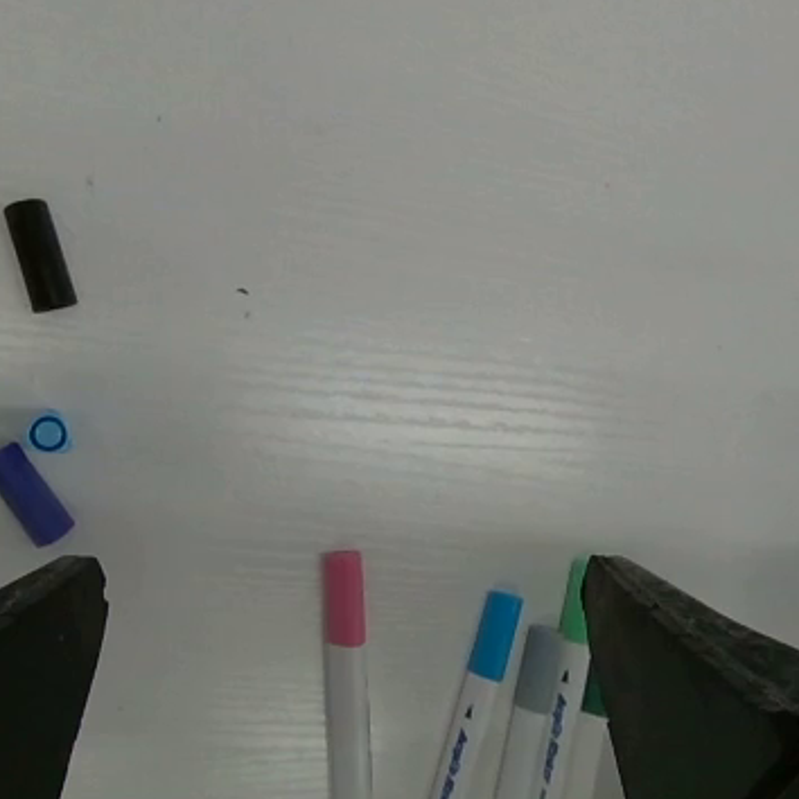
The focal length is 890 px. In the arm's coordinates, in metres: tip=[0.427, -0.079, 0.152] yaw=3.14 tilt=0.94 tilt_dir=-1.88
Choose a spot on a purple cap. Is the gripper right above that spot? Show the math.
Purple cap: pixel (28, 493)
Spot straight below the gripper: (194, 524)
Offset right in the image ≈ -0.048 m
Offset up in the image ≈ 0.011 m
Image right, in the arm's axes = (cos(yaw), sin(yaw)) = (cos(3.14), sin(3.14)) = (-1.000, 0.002)
Image up, in the arm's axes = (-sin(yaw), cos(yaw)) = (-0.002, -1.000)
Move = offset right × image right + offset up × image up = -0.048 × (-1.000, 0.002) + 0.011 × (-0.002, -1.000) = (0.048, -0.011) m
New position = tip + move = (0.427, -0.079) + (0.048, -0.011) = (0.475, -0.090) m
Distance to move = √(0.048² + (-0.011)²) = 0.049 m
Lined up (within 0.02 m)? 0.049 ≥ 0.02, so no
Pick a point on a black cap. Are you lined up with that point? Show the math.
Black cap: pixel (44, 253)
Spot straight below the gripper: (194, 524)
Offset right in the image ≈ -0.043 m
Offset up in the image ≈ 0.078 m
Image right, in the arm's axes = (cos(yaw), sin(yaw)) = (cos(3.14), sin(3.14)) = (-1.000, 0.002)
Image up, in the arm's axes = (-sin(yaw), cos(yaw)) = (-0.002, -1.000)
Move = offset right × image right + offset up × image up = -0.043 × (-1.000, 0.002) + 0.078 × (-0.002, -1.000) = (0.043, -0.078) m
New position = tip + move = (0.427, -0.079) + (0.043, -0.078) = (0.470, -0.157) m
Distance to move = √(0.043² + (-0.078)²) = 0.089 m
Lined up (within 0.02 m)? 0.089 ≥ 0.02, so no
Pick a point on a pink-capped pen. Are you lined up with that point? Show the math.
Pink-capped pen: pixel (350, 736)
Spot straight below the gripper: (194, 524)
Offset right in the image ≈ 0.051 m
Offset up in the image ≈ -0.073 m
Image right, in the arm's axes = (cos(yaw), sin(yaw)) = (cos(3.14), sin(3.14)) = (-1.000, 0.002)
Image up, in the arm's axes = (-sin(yaw), cos(yaw)) = (-0.002, -1.000)
Move = offset right × image right + offset up × image up = 0.051 × (-1.000, 0.002) + (-0.073) × (-0.002, -1.000) = (-0.051, 0.073) m
New position = tip + move = (0.427, -0.079) + (-0.051, 0.073) = (0.376, -0.006) m
Distance to move = √((-0.051)² + 0.073²) = 0.089 m
Lined up (within 0.02 m)? 0.089 ≥ 0.02, so no
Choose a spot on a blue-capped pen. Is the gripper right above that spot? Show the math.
Blue-capped pen: pixel (459, 788)
Spot straight below the gripper: (194, 524)
Offset right in the image ≈ 0.092 m
Offset up in the image ≈ -0.096 m
Image right, in the arm's axes = (cos(yaw), sin(yaw)) = (cos(3.14), sin(3.14)) = (-1.000, 0.002)
Image up, in the arm's axes = (-sin(yaw), cos(yaw)) = (-0.002, -1.000)
Move = offset right × image right + offset up × image up = 0.092 × (-1.000, 0.002) + (-0.096) × (-0.002, -1.000) = (-0.092, 0.096) m
New position = tip + move = (0.427, -0.079) + (-0.092, 0.096) = (0.335, 0.017) m
Distance to move = √((-0.092)² + 0.096²) = 0.133 m
Lined up (within 0.02 m)? 0.133 ≥ 0.02, so no
